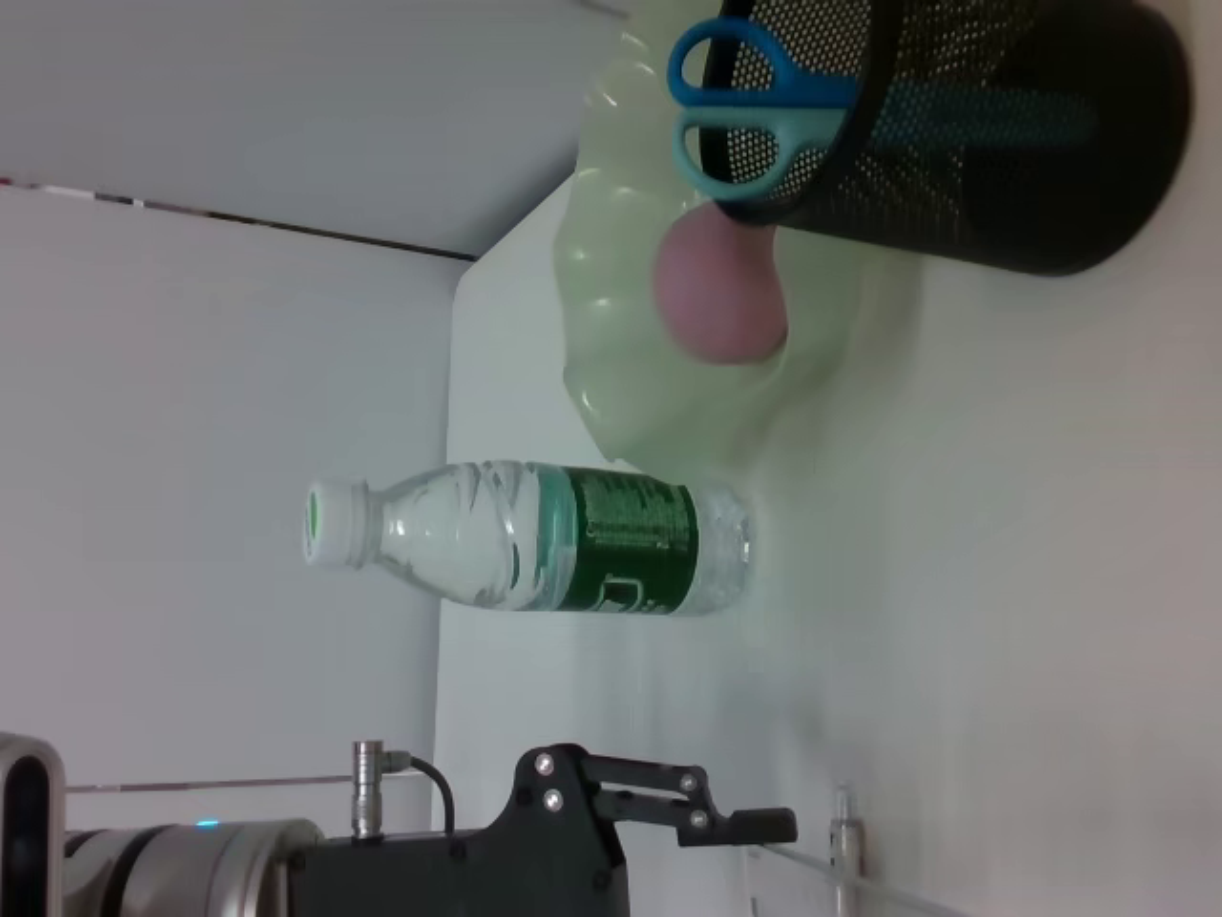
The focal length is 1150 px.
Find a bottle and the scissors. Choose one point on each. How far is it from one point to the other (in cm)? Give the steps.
Bottle: pixel (516, 535), depth ≈ 43.9 cm
Scissors: pixel (804, 109), depth ≈ 31.6 cm
Offset across the image ≈ 15.3 cm
Depth offset = 43.9 − 31.6 = 12.3 cm
Straight-line distance = √(offset across the image² + depth offset²) = √(15.3² + 12.3²) = 19.6 cm
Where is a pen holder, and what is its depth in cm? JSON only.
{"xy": [1012, 138], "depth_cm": 29.7}
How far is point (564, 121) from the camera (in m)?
0.66
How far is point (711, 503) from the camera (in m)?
0.48
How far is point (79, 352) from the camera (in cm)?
79.1
